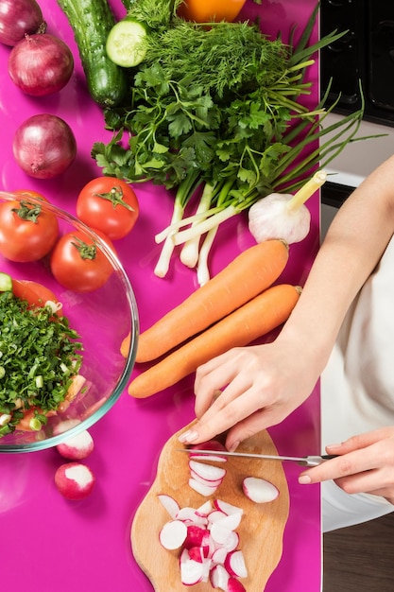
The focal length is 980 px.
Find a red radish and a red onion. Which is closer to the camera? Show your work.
Red radish: pixel (75, 480), depth ≈ 88.3 cm
Red onion: pixel (41, 64), depth ≈ 99.4 cm
Comparison: 88.3 < 99.4
Closer: red radish
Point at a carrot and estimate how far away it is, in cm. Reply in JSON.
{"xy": [219, 339], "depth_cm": 98.8}
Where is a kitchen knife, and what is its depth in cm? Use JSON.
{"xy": [262, 456], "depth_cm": 93.0}
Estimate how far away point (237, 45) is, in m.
1.021
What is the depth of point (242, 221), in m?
1.071
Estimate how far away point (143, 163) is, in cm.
100.6
